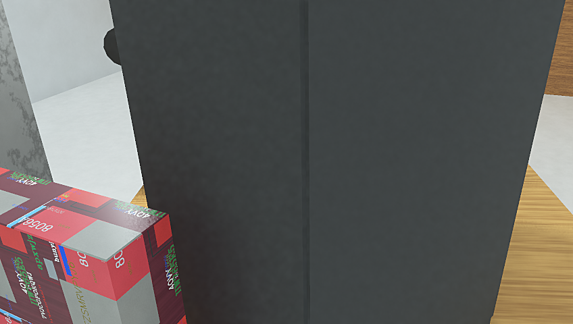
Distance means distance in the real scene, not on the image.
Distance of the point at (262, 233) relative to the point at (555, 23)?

12.5 in.

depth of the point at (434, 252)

15.7 in.

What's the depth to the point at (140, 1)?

14.1 in.

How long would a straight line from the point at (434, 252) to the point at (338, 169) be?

6.8 in.

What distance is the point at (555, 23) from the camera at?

15.9 in.

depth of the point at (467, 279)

18.6 in.

